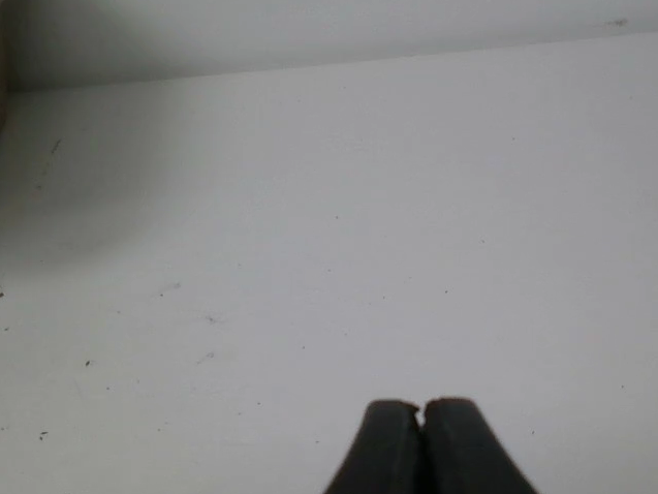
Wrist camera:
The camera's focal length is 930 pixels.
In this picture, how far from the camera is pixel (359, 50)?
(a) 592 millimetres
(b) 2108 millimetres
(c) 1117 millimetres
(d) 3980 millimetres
a
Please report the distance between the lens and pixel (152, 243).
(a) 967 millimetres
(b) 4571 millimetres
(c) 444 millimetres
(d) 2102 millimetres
c
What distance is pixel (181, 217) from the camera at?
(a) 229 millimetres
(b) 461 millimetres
b
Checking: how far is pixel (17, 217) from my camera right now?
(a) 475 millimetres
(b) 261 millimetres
a
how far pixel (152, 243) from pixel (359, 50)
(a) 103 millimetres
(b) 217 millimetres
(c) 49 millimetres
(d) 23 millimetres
b
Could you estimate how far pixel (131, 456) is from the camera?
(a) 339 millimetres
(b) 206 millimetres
a
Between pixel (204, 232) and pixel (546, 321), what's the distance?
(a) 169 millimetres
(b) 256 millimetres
a
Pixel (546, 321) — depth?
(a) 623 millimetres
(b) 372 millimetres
b
